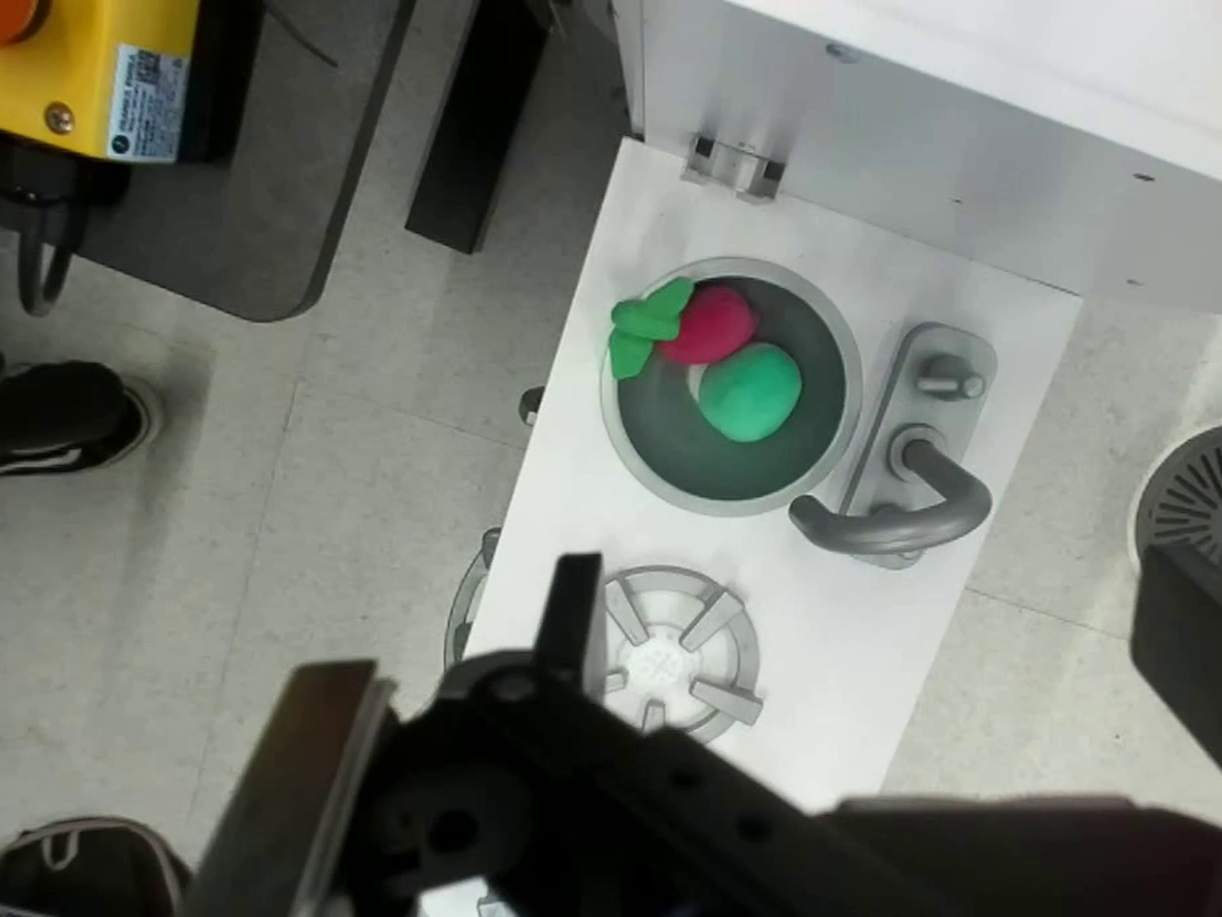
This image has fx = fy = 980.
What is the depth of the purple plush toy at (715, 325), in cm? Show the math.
Physical size ≈ 5.3 cm
Edge pixels: (689, 365), (739, 291)
Size in pixels = √((739 - 689)² + (365 - 291)²) = 89 px
Depth = focal length · physical size / size in pixels = 980 · 5.3 / 89 = 58.4 cm
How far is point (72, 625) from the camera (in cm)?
109.3
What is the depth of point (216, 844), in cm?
8.9
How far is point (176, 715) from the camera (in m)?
1.123
